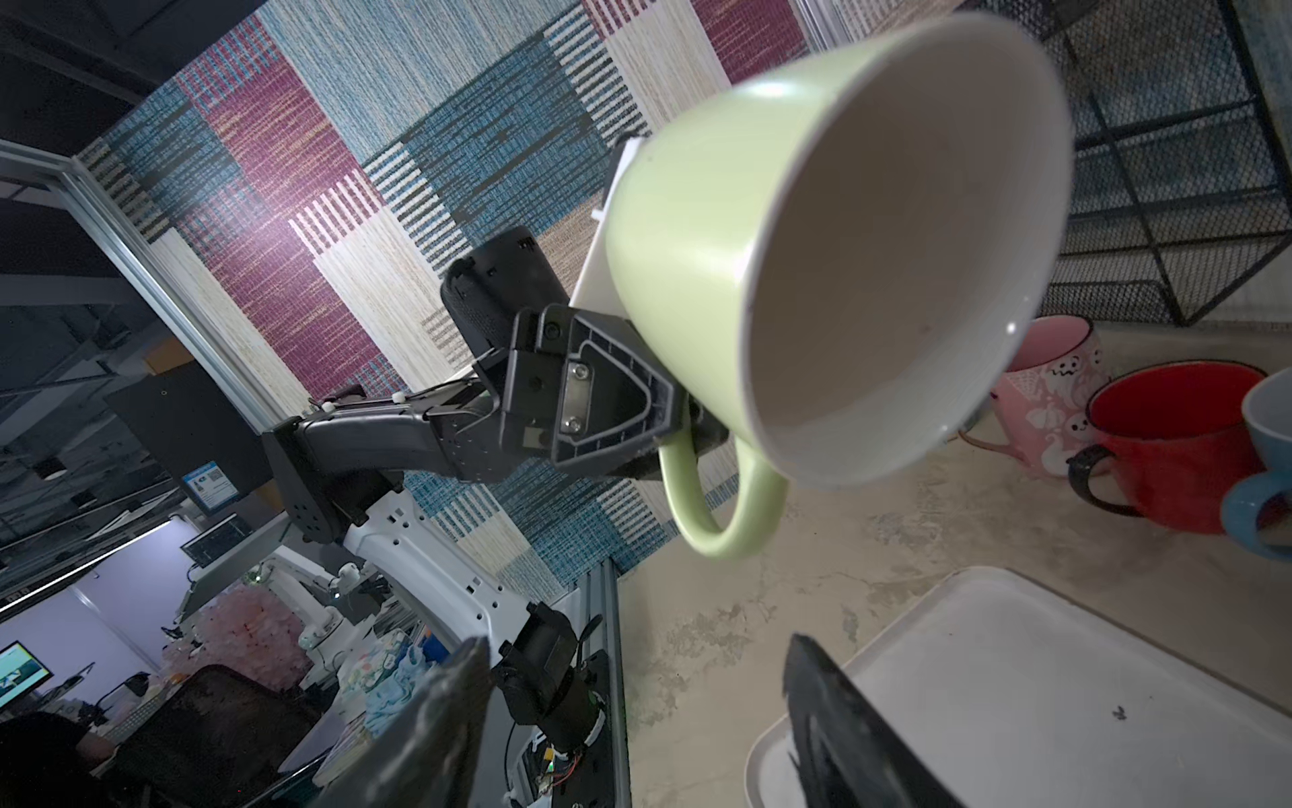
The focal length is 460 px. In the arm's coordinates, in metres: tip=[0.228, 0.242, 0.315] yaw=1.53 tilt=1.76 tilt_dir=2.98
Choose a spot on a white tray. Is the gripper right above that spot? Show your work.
White tray: pixel (1002, 680)
Where the gripper would land: below the image
Error right in the image ≈ 0.118 m
Error up in the image ≈ 0.183 m
Image right, in the arm's axes = (cos(yaw), sin(yaw)) = (cos(1.53), sin(1.53)) = (0.041, 0.999)
Image up, in the arm's axes = (-sin(yaw), cos(yaw)) = (-0.999, 0.041)
Move = error right × image right + error up × image up = 0.118 × (0.041, 0.999) + 0.183 × (-0.999, 0.041) = (-0.178, 0.125) m
New position = tip + move = (0.228, 0.242) + (-0.178, 0.125) = (0.050, 0.367) m
Length of the move = √((-0.178)² + 0.125²) = 0.218 m
Lined up (within 0.02 m)? 0.218 ≥ 0.02, so no
